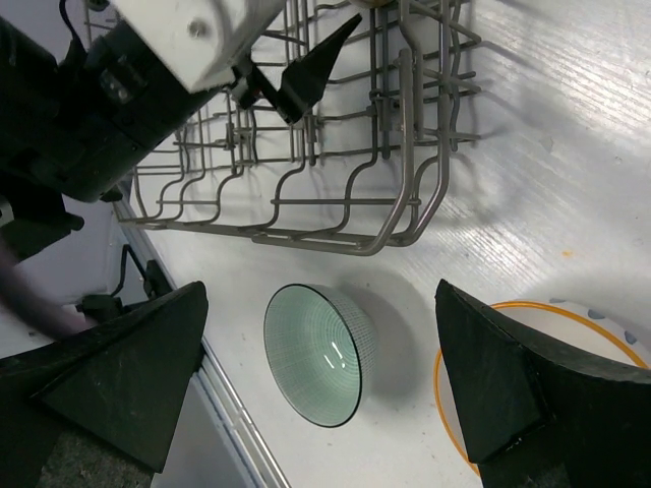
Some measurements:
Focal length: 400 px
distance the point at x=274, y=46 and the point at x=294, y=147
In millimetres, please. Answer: 101 millimetres
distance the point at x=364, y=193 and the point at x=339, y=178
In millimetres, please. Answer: 31 millimetres
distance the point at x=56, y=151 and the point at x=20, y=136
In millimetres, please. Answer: 15 millimetres
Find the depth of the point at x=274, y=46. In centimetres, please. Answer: 38 centimetres
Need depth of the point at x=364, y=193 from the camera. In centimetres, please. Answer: 33 centimetres
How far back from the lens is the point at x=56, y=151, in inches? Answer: 7 inches
